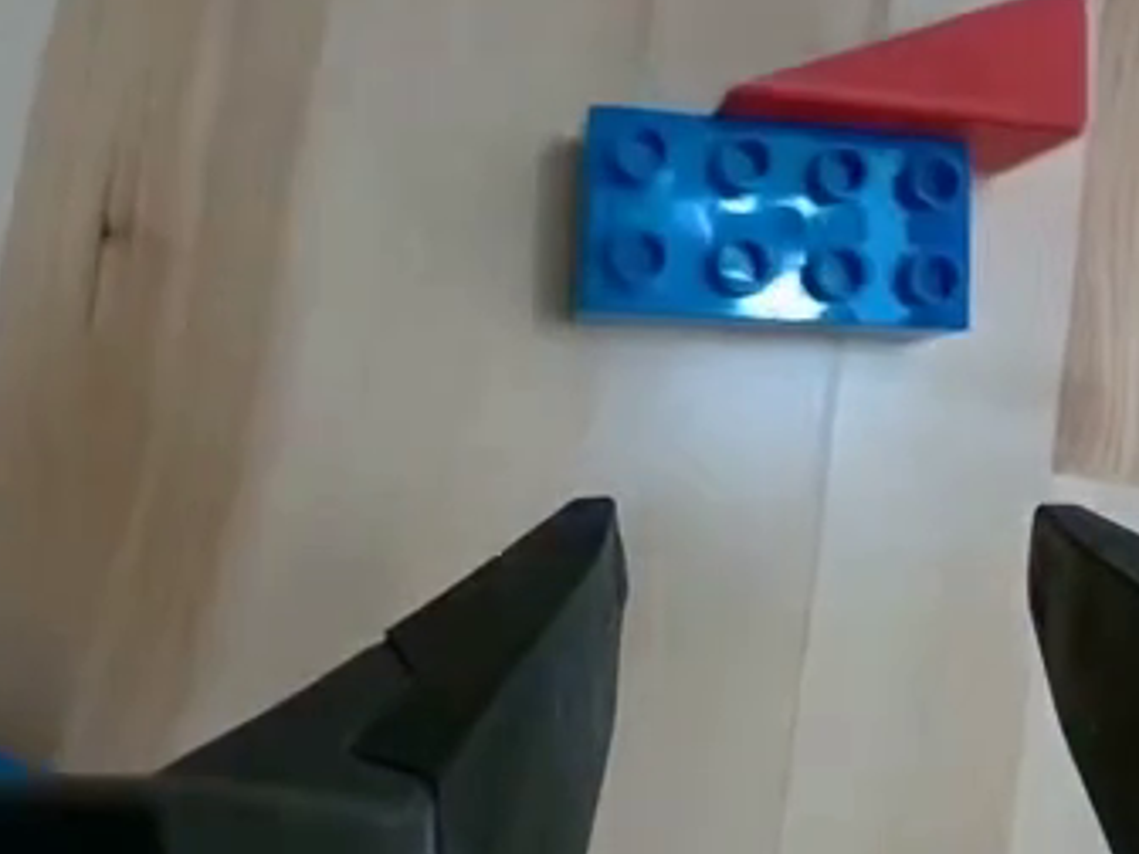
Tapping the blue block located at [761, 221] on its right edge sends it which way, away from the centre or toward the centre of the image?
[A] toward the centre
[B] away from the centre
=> A
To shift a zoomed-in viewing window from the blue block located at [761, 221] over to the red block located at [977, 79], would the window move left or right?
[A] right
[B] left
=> A
